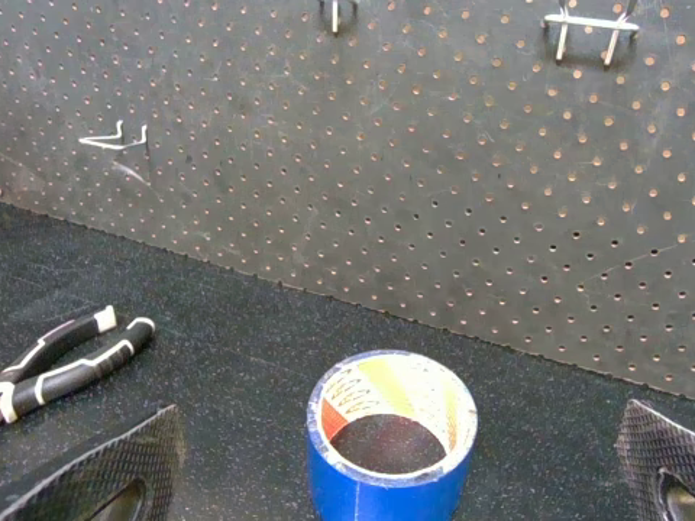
### How much lateral travel brings the tool tip in line with the pliers @ (x=26, y=385)? A rough figure will do.
23 centimeters to the left.

### What's the range from the camera to the pliers @ (x=26, y=385)? A rough figure will do.
Approx. 28 centimeters.

### How far off are the gripper fingertips from the tape roll @ (x=387, y=391)? A rough figure will do.
Approx. 20 centimeters.

